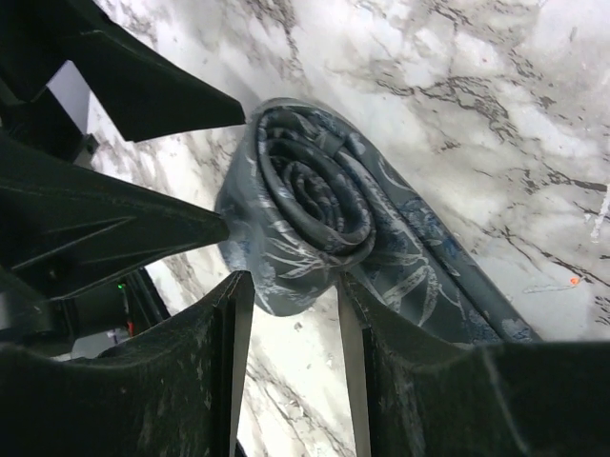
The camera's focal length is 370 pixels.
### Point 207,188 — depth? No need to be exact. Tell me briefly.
Looking through the camera, point 207,188 is about 30 centimetres away.

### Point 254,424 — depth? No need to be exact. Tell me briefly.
Looking through the camera, point 254,424 is about 29 centimetres away.

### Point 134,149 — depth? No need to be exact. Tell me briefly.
Looking through the camera, point 134,149 is about 40 centimetres away.

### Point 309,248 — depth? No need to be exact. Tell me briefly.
Looking through the camera, point 309,248 is about 14 centimetres away.

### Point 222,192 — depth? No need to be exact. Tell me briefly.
Looking through the camera, point 222,192 is about 18 centimetres away.

